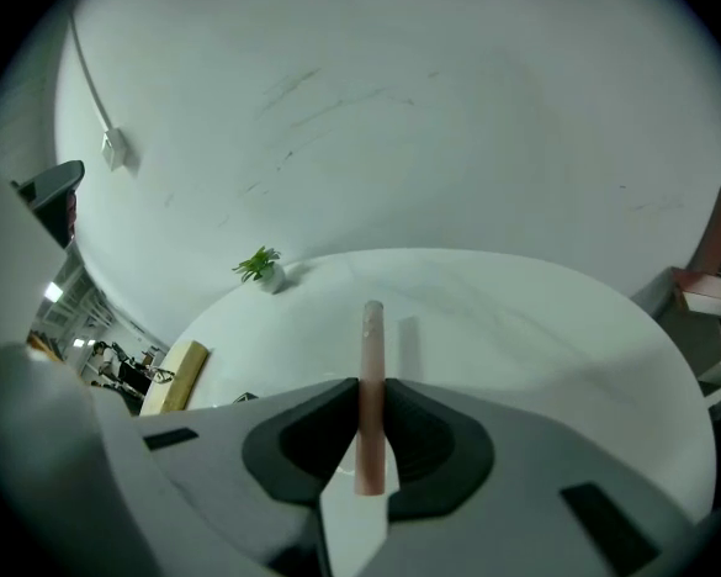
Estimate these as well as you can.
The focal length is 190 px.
For this image, determine the depth of pixel (395, 300).
Answer:
19.8 centimeters.
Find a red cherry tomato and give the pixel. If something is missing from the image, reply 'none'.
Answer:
none
